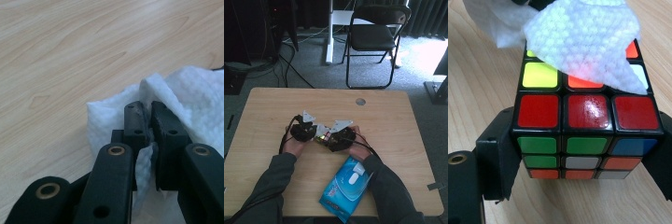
Input: Now find how far pixel [116, 134] is from the wipe at [204, 107]. In mm, please. Leave out the unit.
Output: 39
Input: Under 50 mm from the camera, the wipe at [204, 107]? Yes or no?
Output: no
Input: which is nearer, pixel [85, 24] or pixel [138, 142]
Output: pixel [138, 142]
